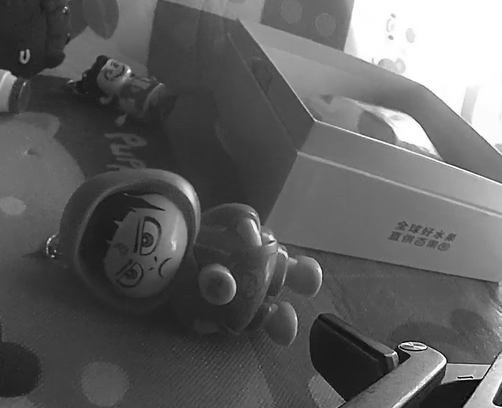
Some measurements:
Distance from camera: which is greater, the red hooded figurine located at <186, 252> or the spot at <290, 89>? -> The spot at <290, 89>
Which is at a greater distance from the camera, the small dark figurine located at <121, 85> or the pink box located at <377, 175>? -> The small dark figurine
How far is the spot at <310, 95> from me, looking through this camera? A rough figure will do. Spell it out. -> Forty-one centimetres
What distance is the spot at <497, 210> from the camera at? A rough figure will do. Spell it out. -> Twenty-seven centimetres
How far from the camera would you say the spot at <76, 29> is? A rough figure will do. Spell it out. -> Thirty-four centimetres
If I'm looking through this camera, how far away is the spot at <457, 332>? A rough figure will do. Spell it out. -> Twenty-five centimetres
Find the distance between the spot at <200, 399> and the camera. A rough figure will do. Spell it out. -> Fifteen centimetres
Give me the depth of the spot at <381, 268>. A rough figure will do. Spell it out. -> Twenty-seven centimetres
